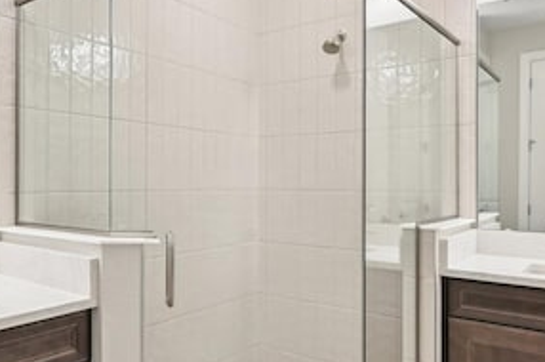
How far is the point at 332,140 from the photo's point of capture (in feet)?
6.34

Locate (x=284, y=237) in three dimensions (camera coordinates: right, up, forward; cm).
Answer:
(3, -20, 197)

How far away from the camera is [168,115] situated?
1.89m

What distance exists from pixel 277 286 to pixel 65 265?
2.53 ft

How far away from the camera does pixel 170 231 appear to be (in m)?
1.85

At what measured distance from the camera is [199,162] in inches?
76.0

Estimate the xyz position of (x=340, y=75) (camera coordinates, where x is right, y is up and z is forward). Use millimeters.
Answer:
(211, 362, 1905)

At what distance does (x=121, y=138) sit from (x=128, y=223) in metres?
0.29

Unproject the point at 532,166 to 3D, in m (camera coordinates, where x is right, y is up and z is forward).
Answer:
(1.09, 0.06, 2.58)

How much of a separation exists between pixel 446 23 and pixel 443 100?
416 millimetres

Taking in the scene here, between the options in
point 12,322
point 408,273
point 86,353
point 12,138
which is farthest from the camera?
point 408,273

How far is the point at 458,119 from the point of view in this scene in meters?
2.69

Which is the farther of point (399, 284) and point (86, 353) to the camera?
point (399, 284)

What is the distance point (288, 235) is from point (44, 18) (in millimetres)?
1186

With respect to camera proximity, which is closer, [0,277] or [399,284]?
[0,277]

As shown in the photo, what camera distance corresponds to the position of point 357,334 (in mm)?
1938

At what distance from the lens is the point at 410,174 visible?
2.23m

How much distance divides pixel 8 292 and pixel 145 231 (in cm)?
48

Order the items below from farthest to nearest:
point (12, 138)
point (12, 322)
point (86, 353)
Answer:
point (12, 138)
point (86, 353)
point (12, 322)

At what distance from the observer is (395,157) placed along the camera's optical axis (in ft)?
6.93

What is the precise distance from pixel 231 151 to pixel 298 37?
1.53 feet

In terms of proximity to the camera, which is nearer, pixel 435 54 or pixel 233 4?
pixel 233 4

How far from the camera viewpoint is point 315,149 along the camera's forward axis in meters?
1.95
